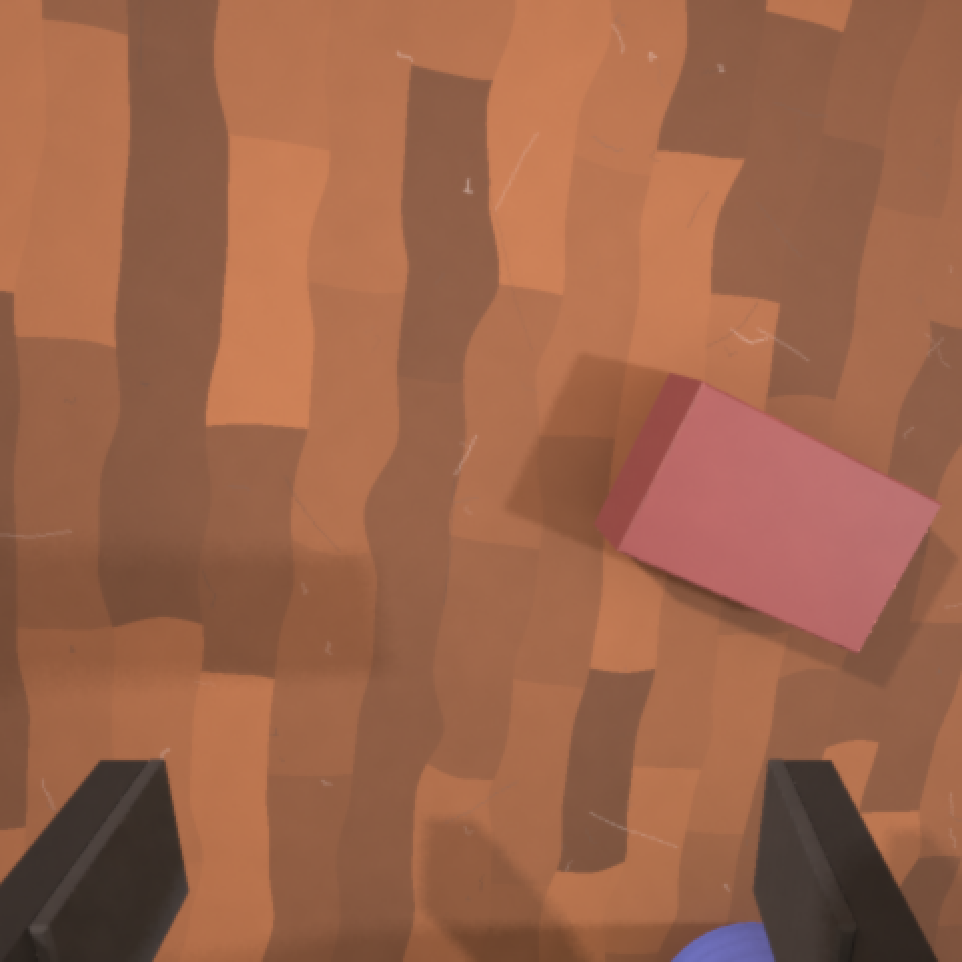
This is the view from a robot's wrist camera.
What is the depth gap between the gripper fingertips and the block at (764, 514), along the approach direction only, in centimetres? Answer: approx. 4.6 cm
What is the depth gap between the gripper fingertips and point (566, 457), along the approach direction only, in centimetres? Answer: approx. 5.9 cm
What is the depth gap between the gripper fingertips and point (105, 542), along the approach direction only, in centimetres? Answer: approx. 4.3 cm
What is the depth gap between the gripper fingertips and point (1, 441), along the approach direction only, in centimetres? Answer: approx. 4.3 cm
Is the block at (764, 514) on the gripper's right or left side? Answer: right
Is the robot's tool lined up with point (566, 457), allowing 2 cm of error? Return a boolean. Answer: false
